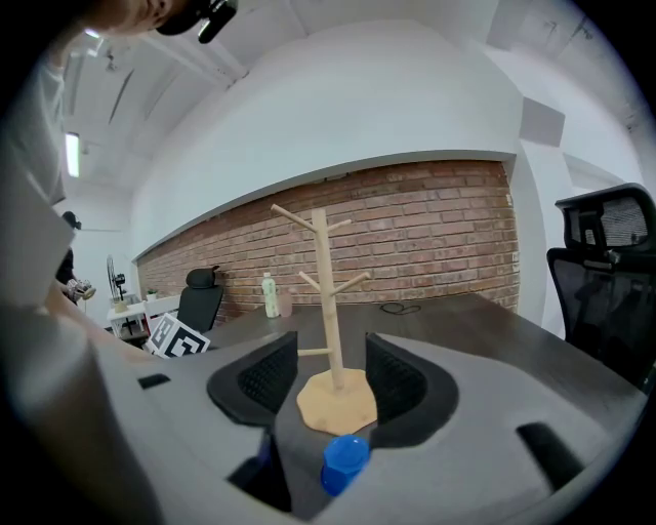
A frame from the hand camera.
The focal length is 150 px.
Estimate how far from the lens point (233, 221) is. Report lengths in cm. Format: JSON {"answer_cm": 101.7}
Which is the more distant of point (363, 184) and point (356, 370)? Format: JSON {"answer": "point (363, 184)"}
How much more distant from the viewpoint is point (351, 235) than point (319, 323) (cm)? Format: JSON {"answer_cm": 17.5}
